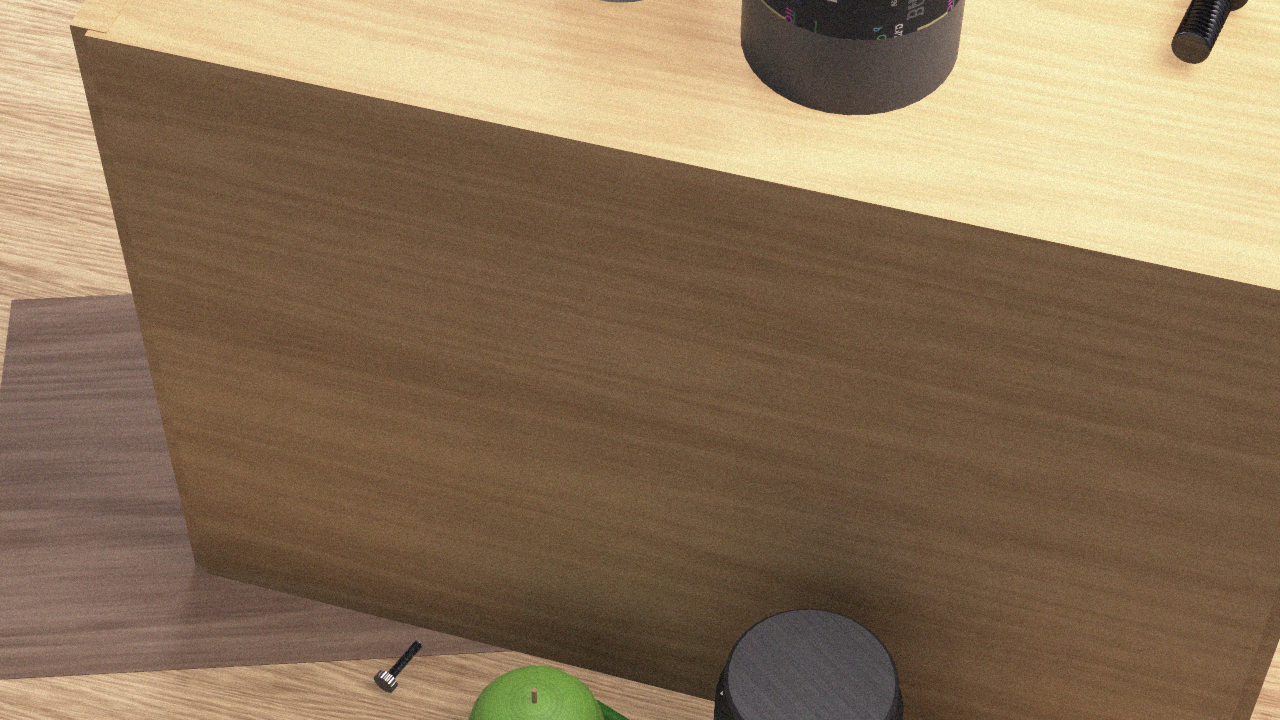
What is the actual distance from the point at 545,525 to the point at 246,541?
0.179 meters

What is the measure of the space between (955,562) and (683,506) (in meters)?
0.125

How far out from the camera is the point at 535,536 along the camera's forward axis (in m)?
1.171

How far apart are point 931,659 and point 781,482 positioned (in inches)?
5.25

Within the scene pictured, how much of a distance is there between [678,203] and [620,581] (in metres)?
0.271

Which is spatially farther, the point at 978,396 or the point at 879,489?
the point at 879,489

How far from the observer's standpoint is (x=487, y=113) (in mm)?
965

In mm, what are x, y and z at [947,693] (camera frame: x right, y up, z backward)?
(146, -158, -1170)

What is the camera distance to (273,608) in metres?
1.270

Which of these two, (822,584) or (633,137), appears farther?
(822,584)

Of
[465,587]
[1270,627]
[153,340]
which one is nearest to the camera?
[1270,627]

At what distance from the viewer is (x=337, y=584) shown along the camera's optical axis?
125.5 centimetres

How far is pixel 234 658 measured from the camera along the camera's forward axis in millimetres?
1251

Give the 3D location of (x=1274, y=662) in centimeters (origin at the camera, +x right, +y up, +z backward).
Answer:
(32.2, -15.4, -125.3)

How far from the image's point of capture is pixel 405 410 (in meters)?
1.124

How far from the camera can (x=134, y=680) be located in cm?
124.3

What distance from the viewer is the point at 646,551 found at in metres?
1.153
